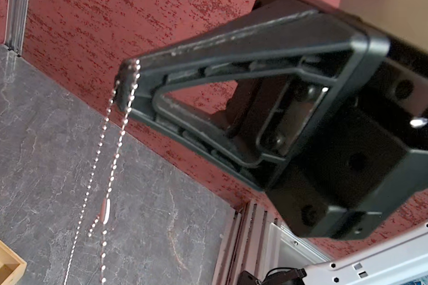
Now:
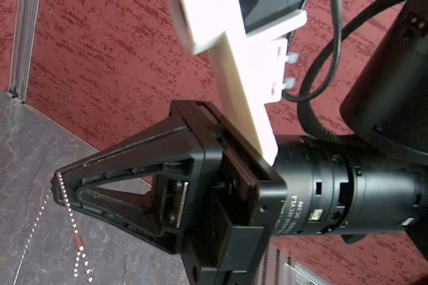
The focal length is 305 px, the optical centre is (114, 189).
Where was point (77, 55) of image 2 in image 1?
[74, 6]
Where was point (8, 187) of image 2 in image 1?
[1, 133]
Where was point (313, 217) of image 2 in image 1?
moved
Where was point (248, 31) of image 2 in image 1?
out of view
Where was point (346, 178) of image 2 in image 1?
moved
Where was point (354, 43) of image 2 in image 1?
out of view
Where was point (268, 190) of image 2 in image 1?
moved
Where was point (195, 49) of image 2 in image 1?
moved
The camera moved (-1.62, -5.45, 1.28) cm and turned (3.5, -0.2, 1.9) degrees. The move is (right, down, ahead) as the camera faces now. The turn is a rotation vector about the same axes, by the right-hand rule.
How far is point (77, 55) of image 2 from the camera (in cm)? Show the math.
Match in image 1: (74, 6)
Lens distortion: small, but non-square pixels can throw off triangulation
Estimated depth: about 71.6 cm
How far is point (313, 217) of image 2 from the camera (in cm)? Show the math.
Match in image 1: it moved, so can't triangulate
Estimated depth: about 16.6 cm
